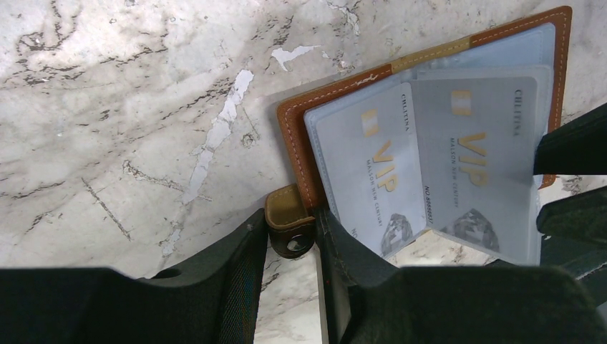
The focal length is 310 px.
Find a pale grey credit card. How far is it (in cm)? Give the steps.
Location: (474, 118)
Endpoints: (421, 170), (532, 170)
Size in the image = 532 - 421 = 111 px
Real size ≈ 4.9 cm
Depth = focal length × real size / size in the image = 310 × 4.9 / 111 = 13.7 cm
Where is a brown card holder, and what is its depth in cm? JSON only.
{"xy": [291, 202], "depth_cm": 14.7}
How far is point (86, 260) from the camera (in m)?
0.132
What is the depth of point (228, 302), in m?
0.071
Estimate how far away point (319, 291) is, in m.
0.174
